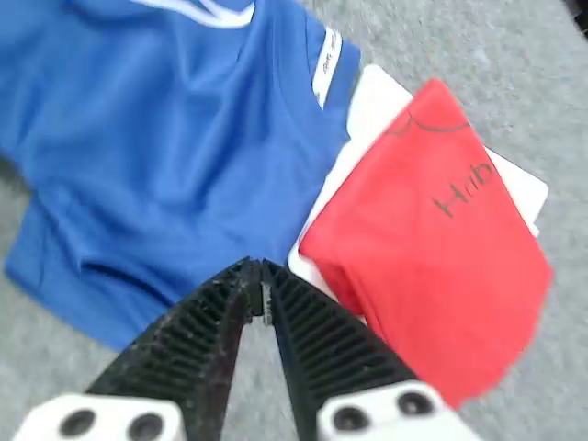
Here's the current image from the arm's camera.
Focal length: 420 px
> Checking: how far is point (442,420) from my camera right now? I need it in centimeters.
approximately 7.3 centimeters
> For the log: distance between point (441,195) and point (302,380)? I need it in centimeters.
approximately 18.6 centimeters
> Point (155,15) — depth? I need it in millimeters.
approximately 226 millimeters
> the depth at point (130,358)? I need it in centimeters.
approximately 9.0 centimeters
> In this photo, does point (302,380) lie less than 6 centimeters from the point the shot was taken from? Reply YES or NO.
NO
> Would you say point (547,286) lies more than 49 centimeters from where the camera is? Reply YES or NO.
NO
